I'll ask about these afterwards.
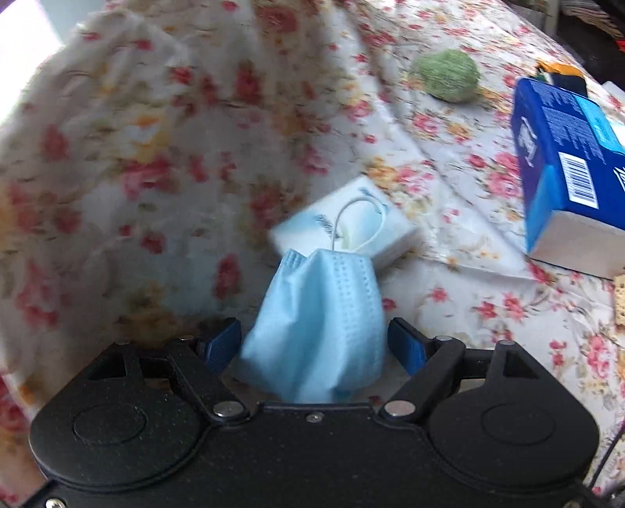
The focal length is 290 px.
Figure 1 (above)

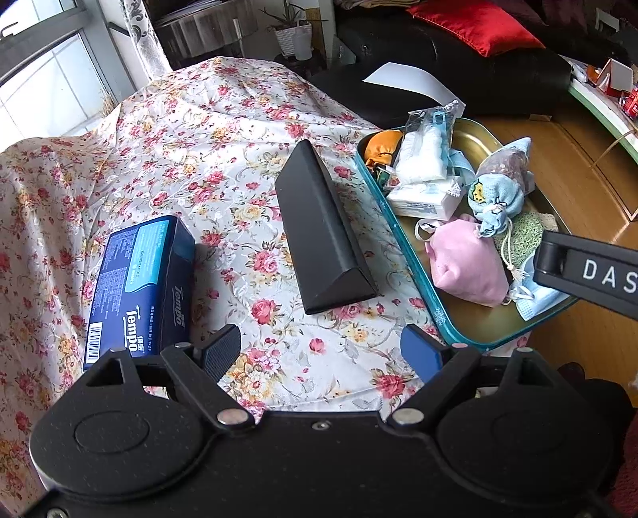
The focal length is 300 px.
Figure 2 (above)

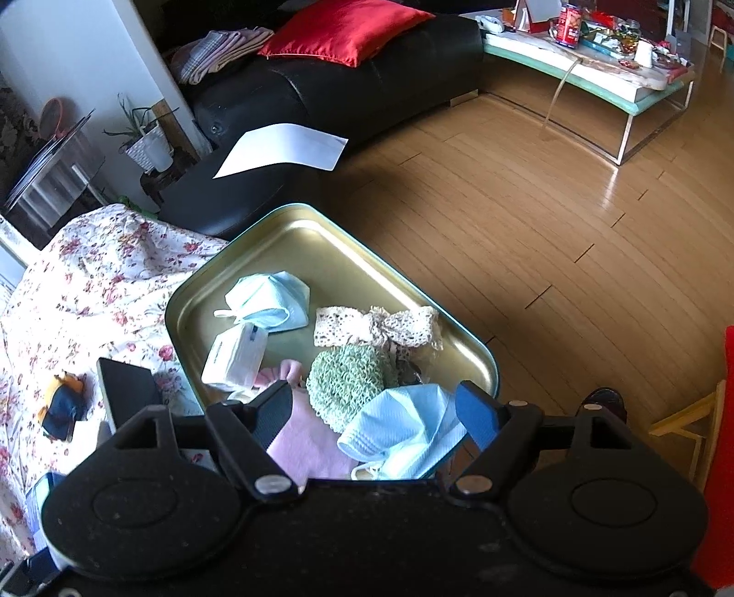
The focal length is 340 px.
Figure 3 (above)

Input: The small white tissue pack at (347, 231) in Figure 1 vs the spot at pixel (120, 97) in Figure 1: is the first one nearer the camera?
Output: no
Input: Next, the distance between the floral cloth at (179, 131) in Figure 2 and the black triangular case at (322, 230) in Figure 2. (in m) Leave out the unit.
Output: 0.381
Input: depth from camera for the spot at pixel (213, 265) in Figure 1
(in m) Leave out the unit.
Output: 0.132
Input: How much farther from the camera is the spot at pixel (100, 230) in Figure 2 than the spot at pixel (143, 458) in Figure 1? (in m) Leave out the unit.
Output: 0.306
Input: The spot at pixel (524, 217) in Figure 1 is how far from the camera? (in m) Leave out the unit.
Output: 0.162
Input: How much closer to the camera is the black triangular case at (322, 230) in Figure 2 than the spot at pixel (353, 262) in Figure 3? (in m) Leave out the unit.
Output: 0.092
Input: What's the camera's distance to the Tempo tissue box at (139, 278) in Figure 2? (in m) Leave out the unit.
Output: 0.219
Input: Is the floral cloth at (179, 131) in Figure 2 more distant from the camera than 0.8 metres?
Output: no
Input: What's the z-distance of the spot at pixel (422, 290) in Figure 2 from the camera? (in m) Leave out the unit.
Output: 0.251
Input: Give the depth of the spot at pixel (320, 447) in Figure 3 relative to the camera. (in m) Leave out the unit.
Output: 0.202
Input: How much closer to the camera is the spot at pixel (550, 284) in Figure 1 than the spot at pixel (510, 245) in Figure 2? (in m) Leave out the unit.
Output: 0.088
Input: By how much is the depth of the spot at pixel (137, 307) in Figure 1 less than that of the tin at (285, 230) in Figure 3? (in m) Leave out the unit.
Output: 0.258
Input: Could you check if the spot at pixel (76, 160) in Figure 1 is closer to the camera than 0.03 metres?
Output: no
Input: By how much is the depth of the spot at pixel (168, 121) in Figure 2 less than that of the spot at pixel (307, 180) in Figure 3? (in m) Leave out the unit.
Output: 0.127
